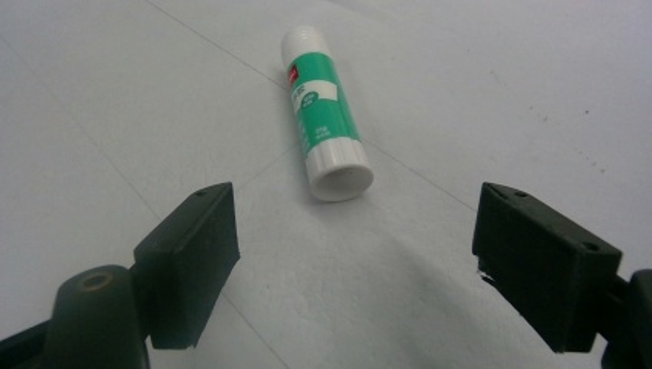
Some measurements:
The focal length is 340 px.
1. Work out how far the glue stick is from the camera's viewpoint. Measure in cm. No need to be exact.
14 cm
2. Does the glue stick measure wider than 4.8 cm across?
no
